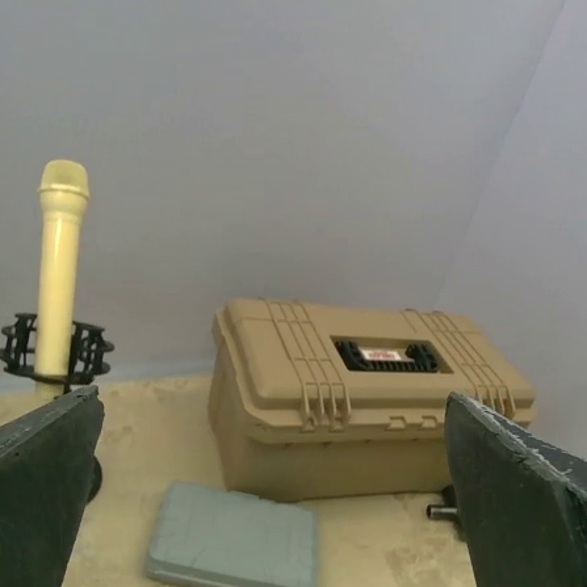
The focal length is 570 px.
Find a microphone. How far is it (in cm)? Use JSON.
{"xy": [65, 189], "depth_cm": 54.8}
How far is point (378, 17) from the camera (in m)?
0.804
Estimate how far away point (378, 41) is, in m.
0.823
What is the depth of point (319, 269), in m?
1.020
